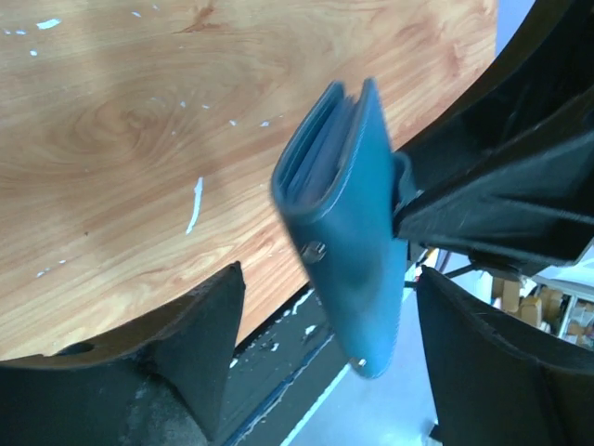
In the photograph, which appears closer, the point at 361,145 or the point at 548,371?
the point at 548,371

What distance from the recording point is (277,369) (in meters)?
0.330

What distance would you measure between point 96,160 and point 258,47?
0.118 meters

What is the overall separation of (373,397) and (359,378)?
0.202 ft

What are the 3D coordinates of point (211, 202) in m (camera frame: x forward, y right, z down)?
(0.247, -0.051, -0.012)

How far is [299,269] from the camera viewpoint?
32.7cm

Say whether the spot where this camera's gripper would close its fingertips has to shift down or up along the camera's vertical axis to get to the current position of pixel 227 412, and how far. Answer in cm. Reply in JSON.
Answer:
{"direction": "down", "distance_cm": 11.9}

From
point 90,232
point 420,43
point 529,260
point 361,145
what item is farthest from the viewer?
point 420,43

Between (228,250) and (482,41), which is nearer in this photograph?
(228,250)

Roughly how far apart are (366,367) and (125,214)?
0.140 metres

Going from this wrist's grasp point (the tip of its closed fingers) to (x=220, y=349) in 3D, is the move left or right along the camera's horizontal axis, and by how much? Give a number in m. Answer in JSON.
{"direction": "left", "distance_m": 0.035}

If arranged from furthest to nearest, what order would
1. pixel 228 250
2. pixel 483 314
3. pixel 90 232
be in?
pixel 228 250 > pixel 90 232 > pixel 483 314

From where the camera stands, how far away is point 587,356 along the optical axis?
6.8cm

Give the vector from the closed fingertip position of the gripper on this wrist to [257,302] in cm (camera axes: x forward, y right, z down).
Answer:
(14.8, -4.1, 3.9)

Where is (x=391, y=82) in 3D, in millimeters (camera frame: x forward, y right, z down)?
(371, 89, -132)

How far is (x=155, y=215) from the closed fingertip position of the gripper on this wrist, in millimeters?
116

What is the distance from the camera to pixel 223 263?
0.265 metres

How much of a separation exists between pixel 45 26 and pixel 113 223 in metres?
0.087

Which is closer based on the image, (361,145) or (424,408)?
(361,145)

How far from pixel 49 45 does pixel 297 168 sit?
12.4 cm

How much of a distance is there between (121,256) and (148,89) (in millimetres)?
85

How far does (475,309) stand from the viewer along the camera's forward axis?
0.318ft

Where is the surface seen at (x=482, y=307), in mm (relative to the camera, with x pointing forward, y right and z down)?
(99, 48, 22)

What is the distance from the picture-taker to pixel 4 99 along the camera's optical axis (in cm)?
16.5

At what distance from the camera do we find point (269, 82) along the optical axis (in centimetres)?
26.1

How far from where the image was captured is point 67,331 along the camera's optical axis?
7.87 inches

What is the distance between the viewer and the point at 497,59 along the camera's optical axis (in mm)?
167
